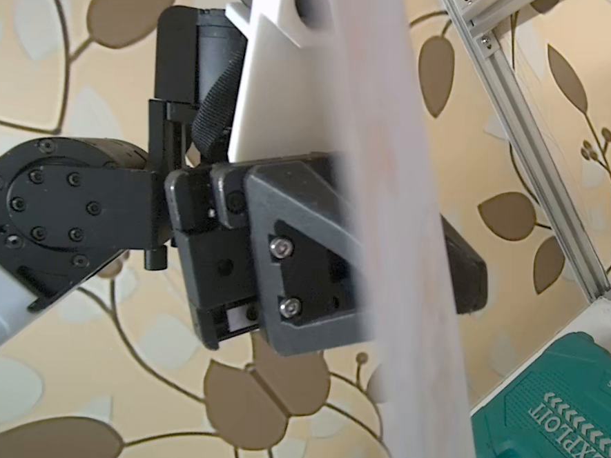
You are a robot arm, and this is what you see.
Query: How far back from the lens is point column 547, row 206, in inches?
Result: About 24.1 inches.
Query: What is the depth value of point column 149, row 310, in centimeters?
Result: The depth is 63.7 centimeters.
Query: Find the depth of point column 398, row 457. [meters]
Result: The camera is 0.075 meters from point column 398, row 457.
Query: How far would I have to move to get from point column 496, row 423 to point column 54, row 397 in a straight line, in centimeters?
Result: Approximately 50.8 centimeters.
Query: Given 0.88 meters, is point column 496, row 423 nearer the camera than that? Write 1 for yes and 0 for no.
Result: 1
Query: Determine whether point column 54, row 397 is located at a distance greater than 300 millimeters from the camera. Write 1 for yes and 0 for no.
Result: 1
